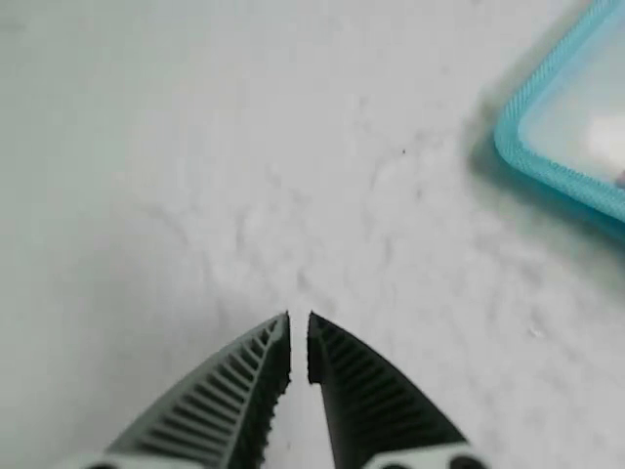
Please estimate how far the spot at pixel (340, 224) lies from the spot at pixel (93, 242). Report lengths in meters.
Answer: about 0.112 meters
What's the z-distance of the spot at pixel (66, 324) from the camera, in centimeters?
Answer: about 18.5 centimeters
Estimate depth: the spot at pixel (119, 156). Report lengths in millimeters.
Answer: about 217 millimeters
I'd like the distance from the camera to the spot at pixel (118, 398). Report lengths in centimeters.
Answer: about 16.8 centimeters
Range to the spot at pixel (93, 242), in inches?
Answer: about 7.8 inches
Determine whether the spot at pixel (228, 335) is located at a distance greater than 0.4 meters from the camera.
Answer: no
